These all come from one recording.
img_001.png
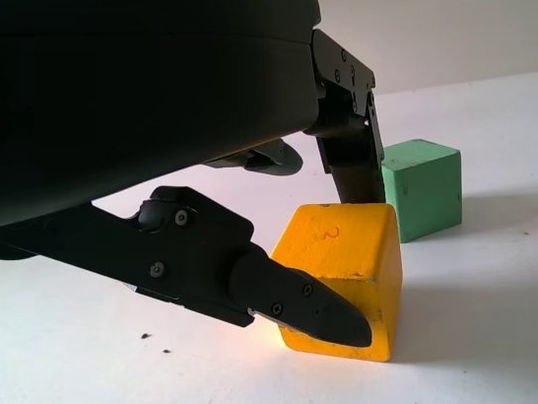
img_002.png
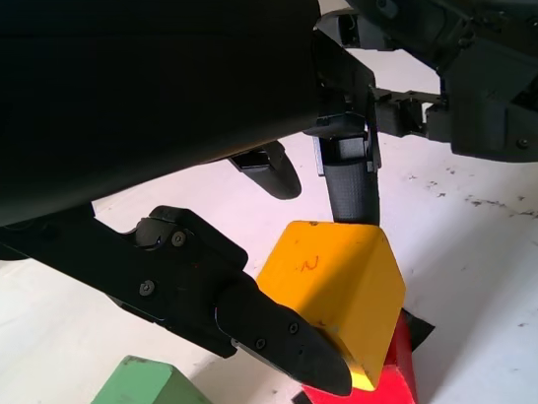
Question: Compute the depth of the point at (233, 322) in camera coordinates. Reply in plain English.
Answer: Approximately 9.3 centimeters.

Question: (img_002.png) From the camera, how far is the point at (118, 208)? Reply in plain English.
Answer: Approximately 46.2 centimeters.

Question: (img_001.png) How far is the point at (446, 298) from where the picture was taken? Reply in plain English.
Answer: Roughly 17.9 centimeters.

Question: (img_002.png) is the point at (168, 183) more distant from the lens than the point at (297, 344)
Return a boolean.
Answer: True

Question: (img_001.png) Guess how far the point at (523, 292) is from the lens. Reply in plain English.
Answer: 17.0 centimeters from the camera.

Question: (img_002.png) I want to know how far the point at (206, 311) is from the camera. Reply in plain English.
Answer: That's 9.2 centimeters.

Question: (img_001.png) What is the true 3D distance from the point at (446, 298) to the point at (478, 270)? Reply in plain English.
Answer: The distance is about 2.7 centimeters.

